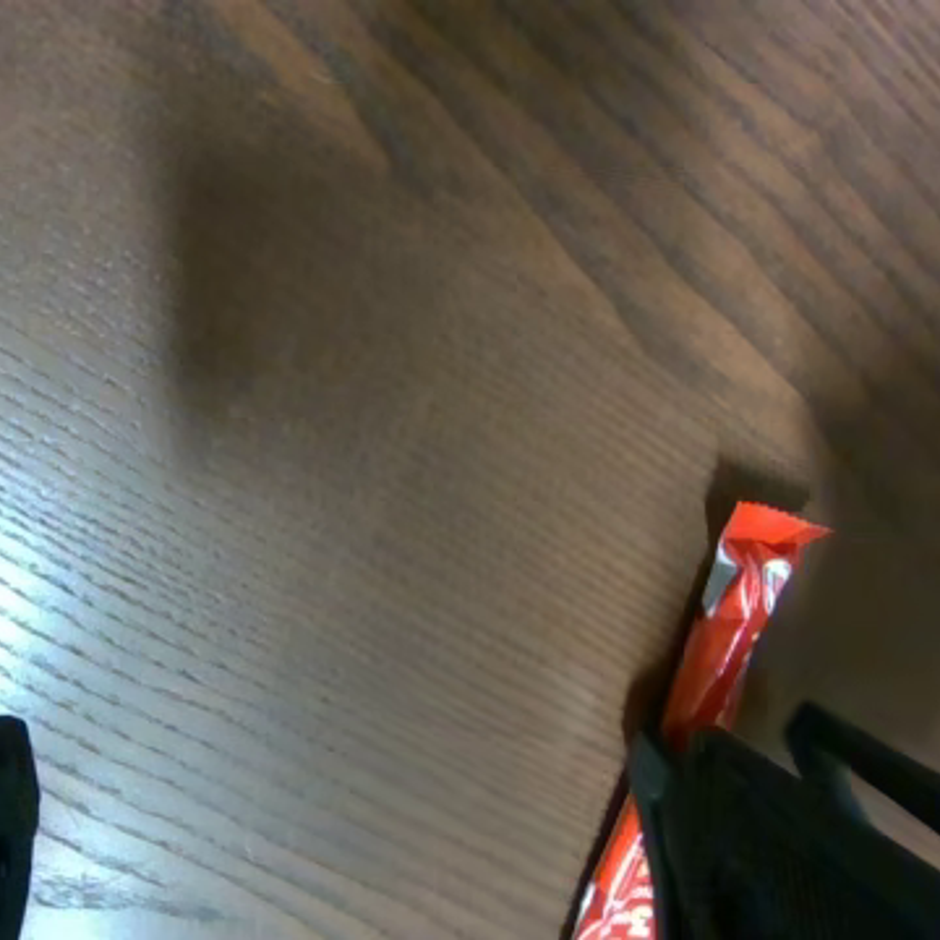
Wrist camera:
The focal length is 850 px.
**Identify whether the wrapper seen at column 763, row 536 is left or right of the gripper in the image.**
right

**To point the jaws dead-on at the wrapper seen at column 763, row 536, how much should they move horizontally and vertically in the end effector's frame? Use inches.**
4.3 in to the right; 1.6 in down

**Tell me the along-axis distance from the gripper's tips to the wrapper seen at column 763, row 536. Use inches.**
approx. 4.8 in

